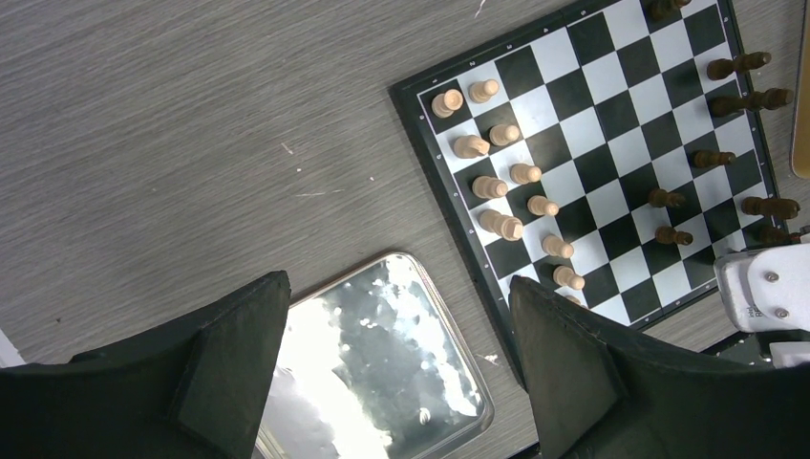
In the direction the fingers point, how far is the shiny silver tray at (380, 396) ahead of the jaws in millimeters? Leave out the unit. Answer: 36
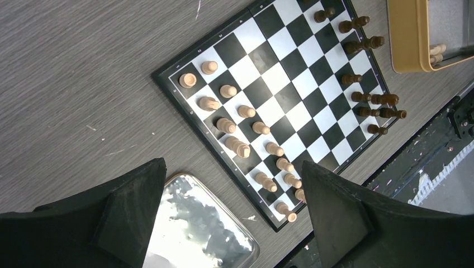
In the direction the fingers point, how far is the dark brown pawn at (323, 14) ahead of the jaws in millimeters? Leave out the unit. Answer: 244
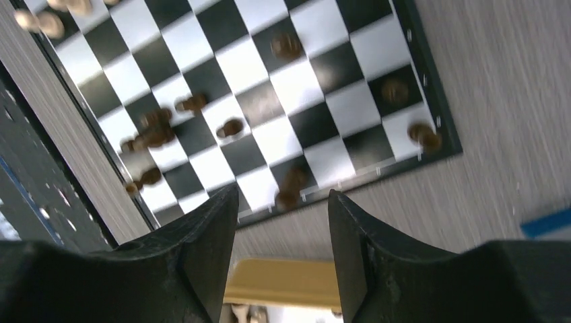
In the direction the fingers point, how far is the dark pawn at (423, 134) ahead of the jaws in millimeters? Leave out the unit. Answer: 50
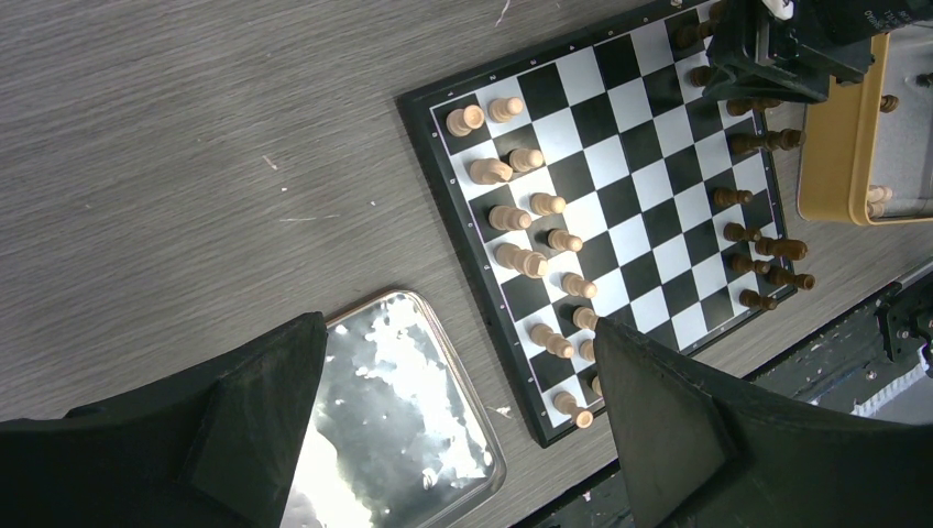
In the direction the fingers point, how far is the board at (626, 129) ahead of the jaws in millimeters? Leave out the unit. Answer: 220
